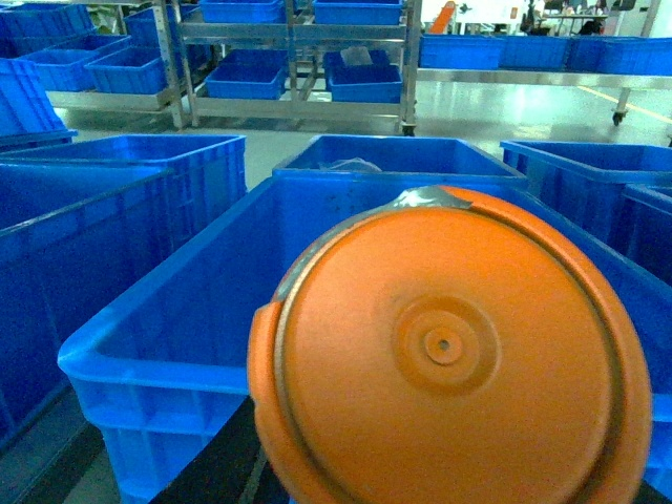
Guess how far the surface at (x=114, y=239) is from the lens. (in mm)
about 470 mm
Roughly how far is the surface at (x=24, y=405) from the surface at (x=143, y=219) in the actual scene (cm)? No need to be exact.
about 25 cm
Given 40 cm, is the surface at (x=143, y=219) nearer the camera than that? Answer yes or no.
no
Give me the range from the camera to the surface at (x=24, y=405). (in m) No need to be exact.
about 0.35 m
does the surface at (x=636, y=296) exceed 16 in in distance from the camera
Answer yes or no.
no
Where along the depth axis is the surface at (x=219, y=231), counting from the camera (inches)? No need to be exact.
about 13 in
